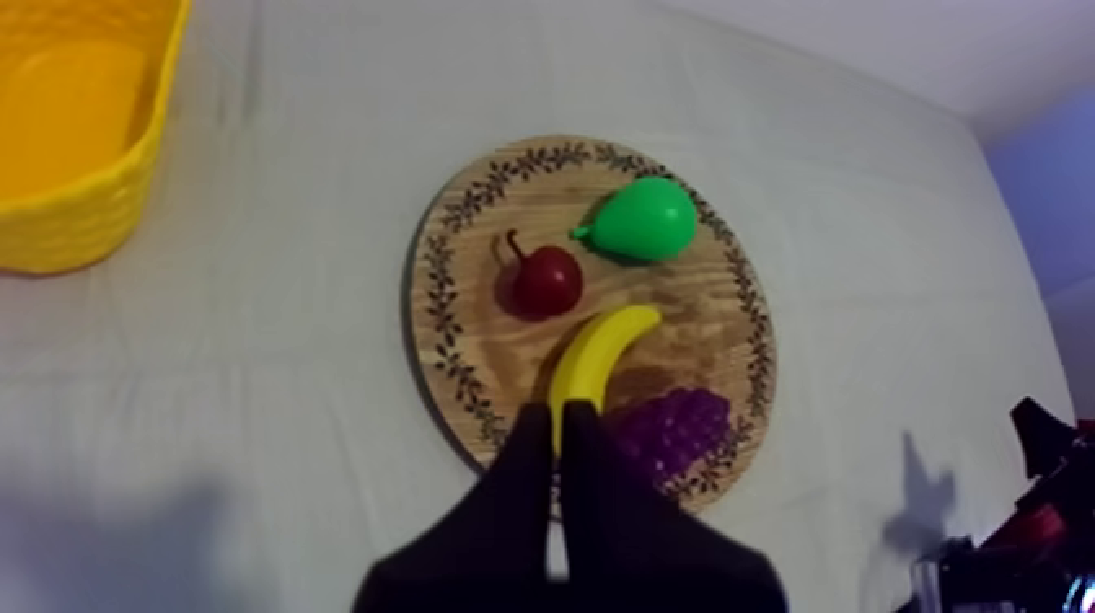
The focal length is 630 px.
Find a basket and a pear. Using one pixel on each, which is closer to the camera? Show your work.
Basket: at (75, 129), depth ≈ 35.7 cm
Pear: at (647, 220), depth ≈ 48.3 cm
Compare the depths: 35.7 < 48.3
Closer to the camera: basket
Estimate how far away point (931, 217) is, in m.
0.804
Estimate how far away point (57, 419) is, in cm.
30.7
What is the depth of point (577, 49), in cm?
61.2
